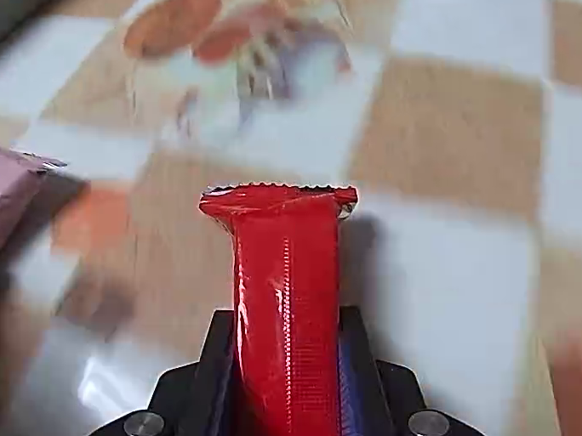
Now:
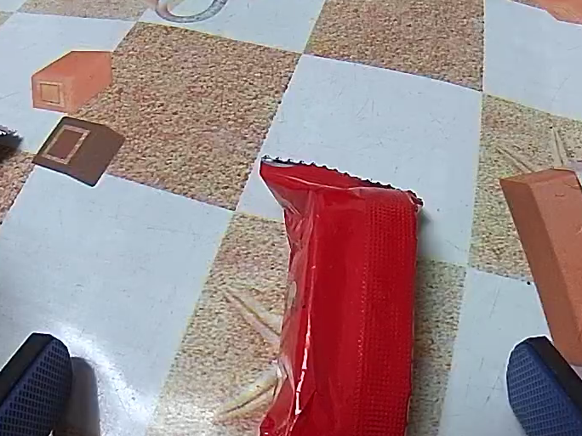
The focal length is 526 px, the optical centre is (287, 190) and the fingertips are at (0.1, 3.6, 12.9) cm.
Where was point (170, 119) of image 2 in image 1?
[188, 285]
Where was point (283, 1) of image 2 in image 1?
[319, 116]
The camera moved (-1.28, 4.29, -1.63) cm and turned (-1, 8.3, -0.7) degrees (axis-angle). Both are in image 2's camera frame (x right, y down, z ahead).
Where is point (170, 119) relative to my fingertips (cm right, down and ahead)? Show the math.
In image 1: (188, 285)
Lens distortion: small
With the camera's turn undone = (188, 285) rotated by (1, -8.3, 0.7) degrees = (106, 277)
Parallax in y = 277 − 119 = 158 px
Pixels from centre = 277 − 190 = 87 px
Depth = (focal length × move down − pixels from centre × move ahead) ÷ parallax = (526 × 4.29 − 87 × (-1.63)) ÷ 158 = (2256.54 − (-141.81)) ÷ 158 = 2398.35 ÷ 158 = 15.2 cm
Right of the camera = (x − centre x) × depth ÷ focal length = (170 − 287) × 15.2 ÷ 526 = -3.4 cm
Down from the camera = (y − centre y) × depth ÷ focal length = (119 − 190) × 15.2 ÷ 526 = -2.1 cm
From the fingertips = (right, down, depth) − fingertips = (-3.4, -2.1, 15.2) − (0.1, 3.6, 12.9) = (-3.5, -5.7, 2.3) cm
Would the fingertips close on that exact spot? no
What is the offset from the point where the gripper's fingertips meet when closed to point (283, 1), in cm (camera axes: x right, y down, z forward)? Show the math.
In image 1: (319, 116)
Lens distortion: too large to triangulate
Depth by eye ≈ 19.0 cm
Right of the camera ≈ -0.2 cm
Down from the camera ≈ -7.2 cm
From the fingertips = (right, down, depth) − fingertips = (-0.2, -7.2, 19.0) − (0.1, 3.6, 12.9) = (-0.3, -10.8, 6.1) cm
Would the fingertips close on that exact spot? no
